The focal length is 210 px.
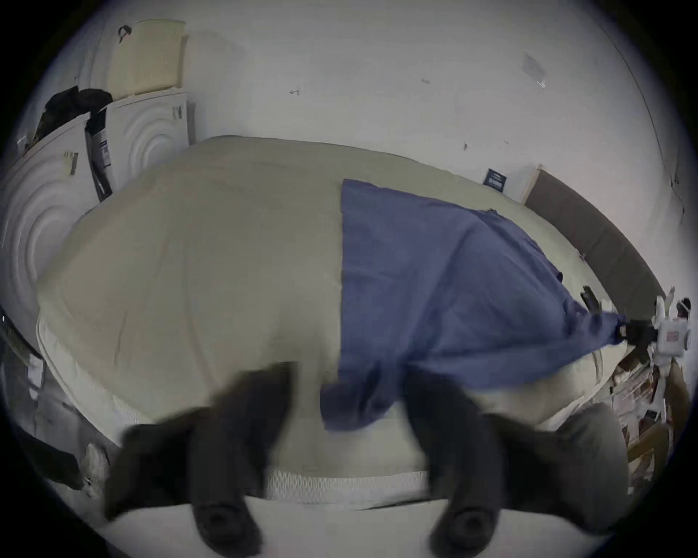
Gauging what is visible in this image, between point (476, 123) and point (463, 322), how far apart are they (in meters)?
1.255

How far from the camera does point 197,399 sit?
4.79 inches

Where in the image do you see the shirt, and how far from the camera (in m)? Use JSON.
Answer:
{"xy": [452, 282], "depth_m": 0.274}

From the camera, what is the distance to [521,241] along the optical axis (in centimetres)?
43.0

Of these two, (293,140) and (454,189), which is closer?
(454,189)

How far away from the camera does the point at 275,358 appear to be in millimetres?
163

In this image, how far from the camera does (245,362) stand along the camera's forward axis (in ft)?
0.509

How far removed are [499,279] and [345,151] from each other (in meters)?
0.766

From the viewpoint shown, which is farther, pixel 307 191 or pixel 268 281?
pixel 307 191

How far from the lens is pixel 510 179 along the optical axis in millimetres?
1014

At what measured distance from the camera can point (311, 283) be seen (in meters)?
0.228

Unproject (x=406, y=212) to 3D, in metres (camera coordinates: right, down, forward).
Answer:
(0.113, -0.133, 0.384)

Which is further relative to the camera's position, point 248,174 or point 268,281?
point 248,174

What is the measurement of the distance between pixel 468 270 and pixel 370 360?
0.759 ft

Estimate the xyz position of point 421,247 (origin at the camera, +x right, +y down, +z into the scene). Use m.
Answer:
(0.114, -0.051, 0.313)

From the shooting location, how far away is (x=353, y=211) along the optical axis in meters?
0.349

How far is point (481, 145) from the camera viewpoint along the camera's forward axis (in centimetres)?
89.6

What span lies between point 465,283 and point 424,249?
0.084m
